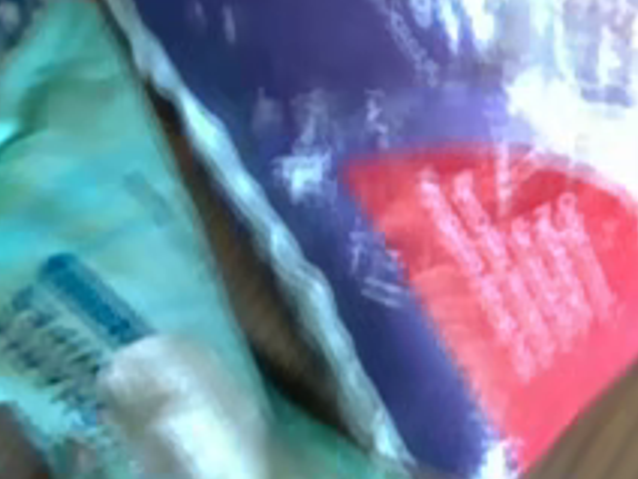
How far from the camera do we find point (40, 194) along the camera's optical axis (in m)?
0.148

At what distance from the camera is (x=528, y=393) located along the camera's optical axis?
15.7 cm

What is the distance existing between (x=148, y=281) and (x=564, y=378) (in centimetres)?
6.8

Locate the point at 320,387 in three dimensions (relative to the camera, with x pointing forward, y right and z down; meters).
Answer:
(0.204, 0.000, 0.030)

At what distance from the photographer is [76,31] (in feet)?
0.487

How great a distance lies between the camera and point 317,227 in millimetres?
151

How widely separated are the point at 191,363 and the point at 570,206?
6.4 cm

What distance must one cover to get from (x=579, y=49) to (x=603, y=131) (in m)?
0.013

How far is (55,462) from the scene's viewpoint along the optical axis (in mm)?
165

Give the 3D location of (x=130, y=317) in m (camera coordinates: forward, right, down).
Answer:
(0.153, -0.030, 0.012)

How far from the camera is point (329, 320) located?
16.1cm

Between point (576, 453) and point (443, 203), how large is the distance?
111 mm

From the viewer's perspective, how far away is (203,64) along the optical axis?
146 millimetres

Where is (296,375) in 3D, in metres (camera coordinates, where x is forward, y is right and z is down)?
(0.202, -0.005, 0.028)

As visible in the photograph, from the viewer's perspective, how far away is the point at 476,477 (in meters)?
0.160

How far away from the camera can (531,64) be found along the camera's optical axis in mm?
149

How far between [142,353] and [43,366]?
15 millimetres
